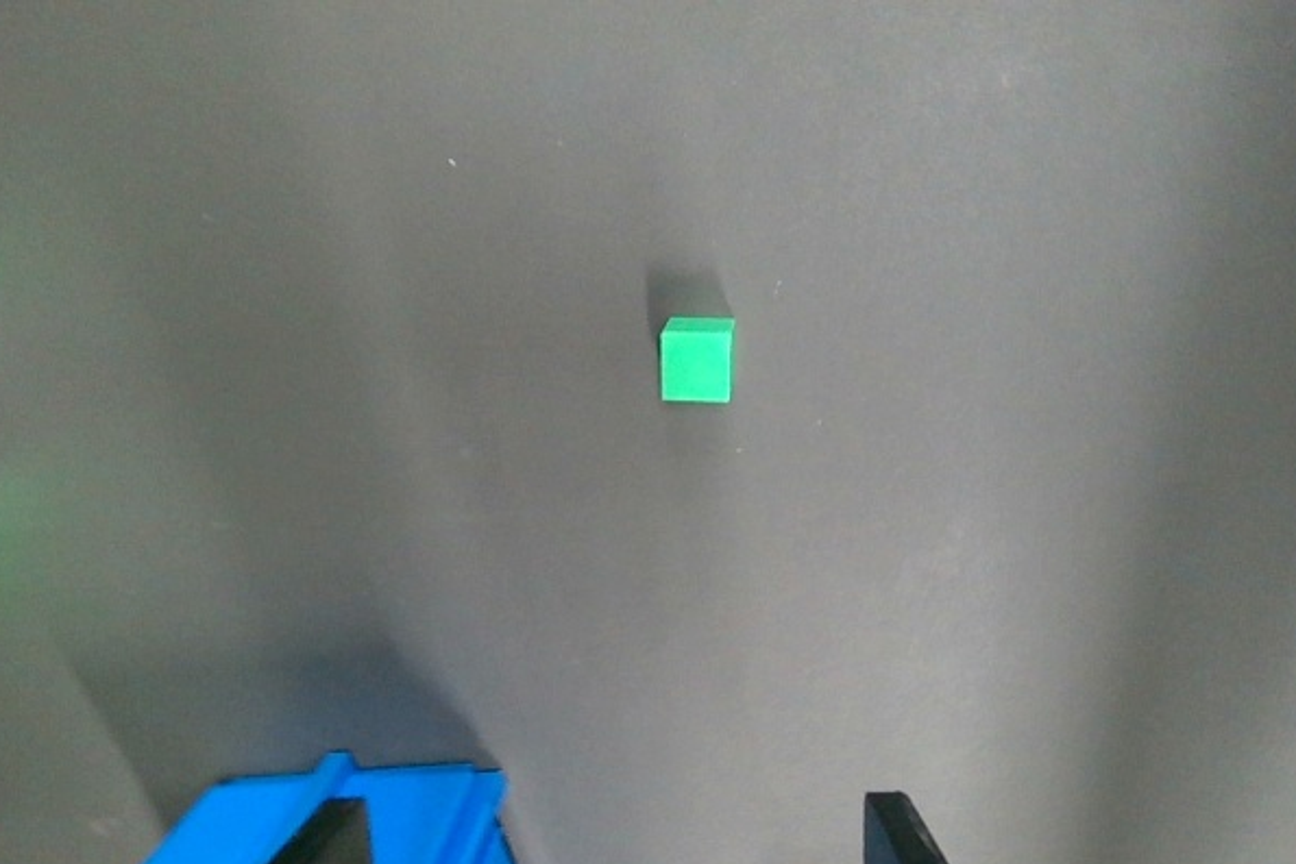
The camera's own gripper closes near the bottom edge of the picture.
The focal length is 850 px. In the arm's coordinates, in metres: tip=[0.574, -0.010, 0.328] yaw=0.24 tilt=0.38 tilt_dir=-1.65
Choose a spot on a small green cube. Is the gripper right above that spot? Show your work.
Small green cube: at (698, 342)
Spot straight below the gripper: (725, 390)
Offset right in the picture: about -0.014 m
Offset up in the picture: about 0.025 m
Picture right, in the arm's axes = (cos(yaw), sin(yaw)) = (cos(0.24), sin(0.24)) = (0.971, 0.238)
Picture up, in the arm's axes = (-sin(yaw), cos(yaw)) = (-0.238, 0.971)
Move = offset right * picture right + offset up * picture up = -0.014 * (0.971, 0.238) + 0.025 * (-0.238, 0.971) = (-0.020, 0.021) m
Target = tip + move = (0.574, -0.010) + (-0.020, 0.021) = (0.554, 0.011) m
Distance to move = sqrt((-0.020)^2 + 0.021^2) = 0.029 m
Lined up (within 0.02 m)? 0.029 >= 0.02, so no
